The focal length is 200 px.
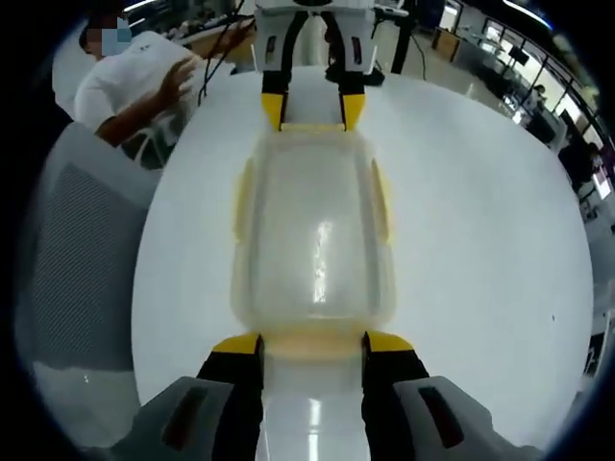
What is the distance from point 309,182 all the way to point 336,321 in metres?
0.122

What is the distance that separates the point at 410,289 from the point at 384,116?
22.5cm

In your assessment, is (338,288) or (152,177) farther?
(152,177)

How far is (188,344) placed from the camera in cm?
14.1

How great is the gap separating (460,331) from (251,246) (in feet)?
0.692

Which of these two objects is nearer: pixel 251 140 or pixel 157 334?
pixel 157 334

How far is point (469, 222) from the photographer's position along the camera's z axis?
0.176m

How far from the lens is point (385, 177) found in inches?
7.64

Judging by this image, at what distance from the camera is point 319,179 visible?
0.603 feet

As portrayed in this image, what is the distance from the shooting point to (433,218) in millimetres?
178

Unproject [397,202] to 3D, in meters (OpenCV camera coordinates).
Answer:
(0.084, -0.034, 0.184)

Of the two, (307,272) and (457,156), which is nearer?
(307,272)

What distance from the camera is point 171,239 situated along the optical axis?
176mm

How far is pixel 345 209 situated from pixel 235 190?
0.358 feet

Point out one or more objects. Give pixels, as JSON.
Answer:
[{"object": "grey mesh office chair", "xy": [77, 251]}, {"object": "white shirt", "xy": [125, 86]}, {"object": "clear plastic container", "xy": [313, 230]}]

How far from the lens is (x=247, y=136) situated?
0.219m

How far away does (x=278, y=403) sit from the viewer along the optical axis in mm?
125

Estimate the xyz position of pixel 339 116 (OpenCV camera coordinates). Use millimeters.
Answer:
(38, -156, 229)
